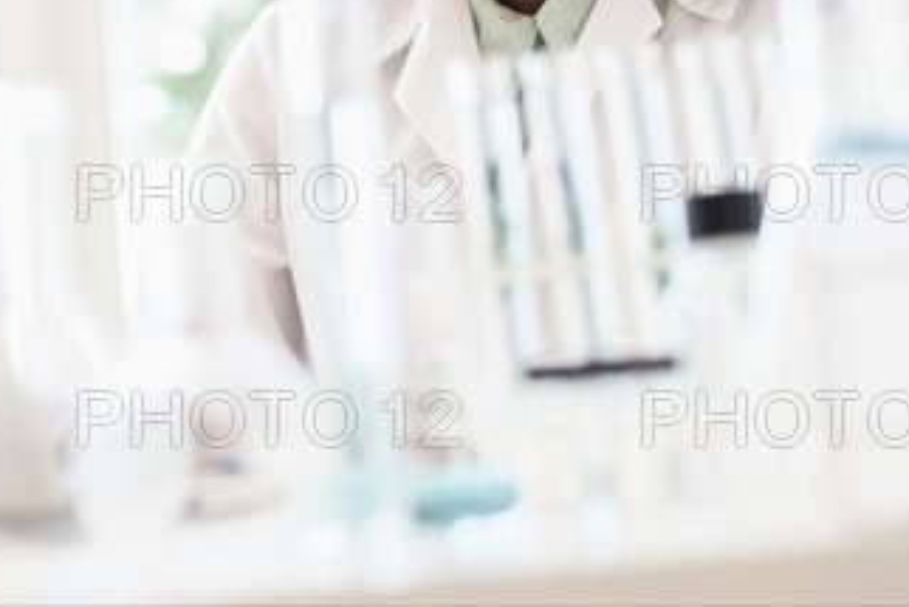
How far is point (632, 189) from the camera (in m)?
1.601
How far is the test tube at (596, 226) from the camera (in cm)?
160.6
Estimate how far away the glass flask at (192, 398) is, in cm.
141.8
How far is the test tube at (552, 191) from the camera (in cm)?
161.9
